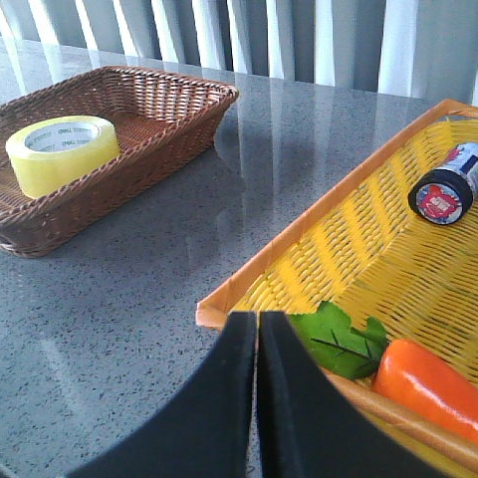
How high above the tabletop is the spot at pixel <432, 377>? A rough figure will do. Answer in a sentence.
It's 6 centimetres up.
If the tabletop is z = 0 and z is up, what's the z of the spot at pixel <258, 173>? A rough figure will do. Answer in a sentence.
Its height is 0 centimetres.
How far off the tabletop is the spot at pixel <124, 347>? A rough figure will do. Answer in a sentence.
Its height is 0 centimetres.
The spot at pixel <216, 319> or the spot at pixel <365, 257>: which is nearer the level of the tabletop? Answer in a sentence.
The spot at pixel <365, 257> is lower.
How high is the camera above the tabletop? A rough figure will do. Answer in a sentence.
It's 28 centimetres up.
